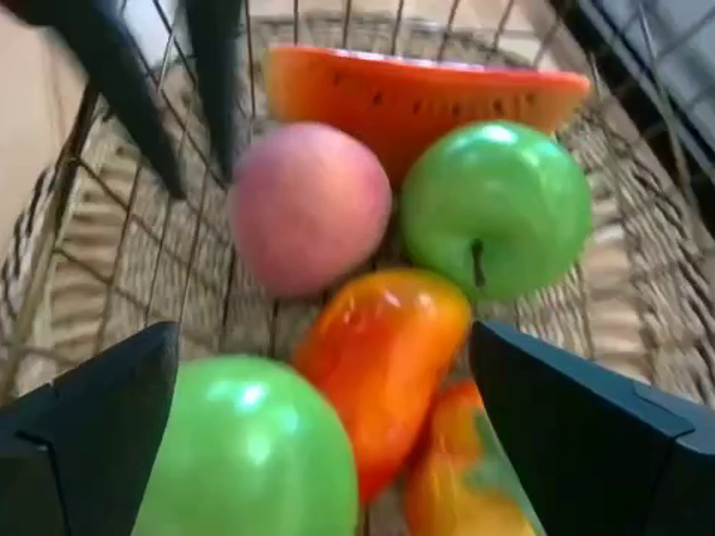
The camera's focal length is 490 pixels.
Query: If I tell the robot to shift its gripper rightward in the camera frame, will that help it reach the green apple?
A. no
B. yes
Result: B
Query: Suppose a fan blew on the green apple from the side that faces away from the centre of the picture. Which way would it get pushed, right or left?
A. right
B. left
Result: B
